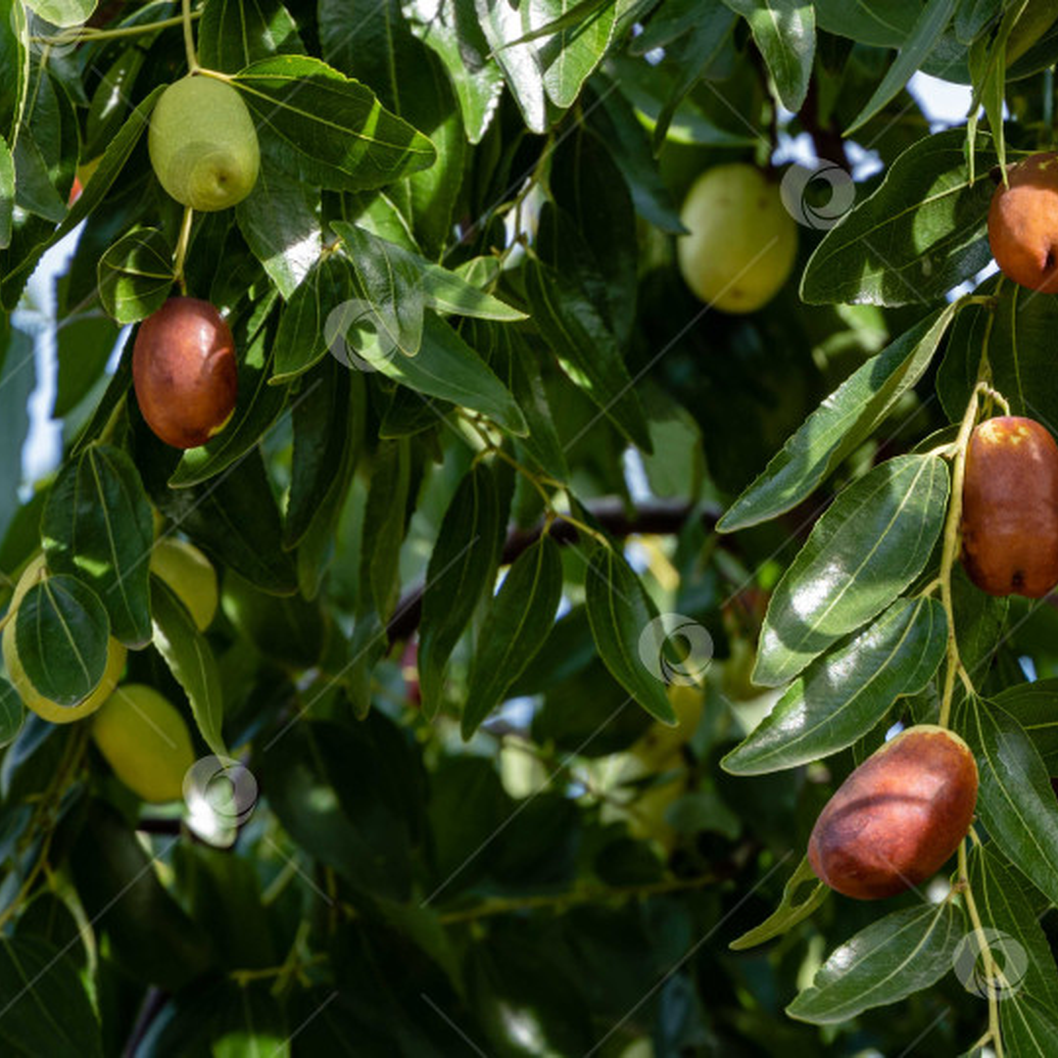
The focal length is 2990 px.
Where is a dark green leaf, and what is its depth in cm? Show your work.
Location: (853, 563)
Edges: (755, 680), (939, 459)
Size in pixels = sqrt((939 - 755)^2 + (680 - 459)^2) = 288 px
Physical size ≈ 4.8 cm
Distance = focal length * physical size / size in pixels = 2990 * 4.8 / 288 = 49.8 cm
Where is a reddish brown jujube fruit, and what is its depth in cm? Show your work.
Location: (1015, 510)
Edges: (1011, 416), (1019, 594)
Size in pixels = sqrt((1019 - 1011)^2 + (594 - 416)^2) = 178 px
Physical size ≈ 2.9 cm
Distance = focal length * physical size / size in pixels = 2990 * 2.9 / 178 = 48.7 cm
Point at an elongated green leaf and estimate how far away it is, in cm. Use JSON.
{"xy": [1027, 814], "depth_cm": 49.6}
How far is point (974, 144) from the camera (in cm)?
53.7
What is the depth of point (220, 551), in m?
0.643
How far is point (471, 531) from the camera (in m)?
0.663
